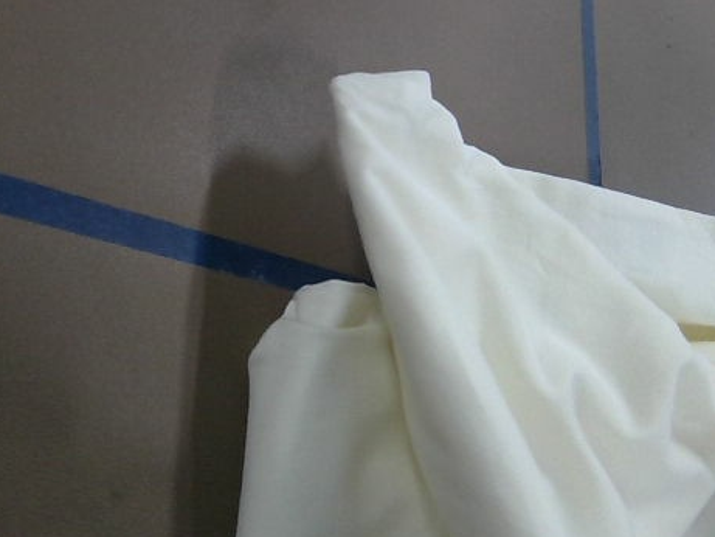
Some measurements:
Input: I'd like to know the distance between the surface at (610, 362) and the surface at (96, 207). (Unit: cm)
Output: That's roughly 17.3 centimeters.
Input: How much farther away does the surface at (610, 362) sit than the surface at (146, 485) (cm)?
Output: The surface at (610, 362) is 7.6 centimeters farther back.
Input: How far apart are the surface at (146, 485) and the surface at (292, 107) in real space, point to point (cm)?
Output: I get 12.0 centimeters.
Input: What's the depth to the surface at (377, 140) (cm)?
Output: Close to 20.7 centimeters.
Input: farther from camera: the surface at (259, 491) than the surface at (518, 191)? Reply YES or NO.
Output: NO
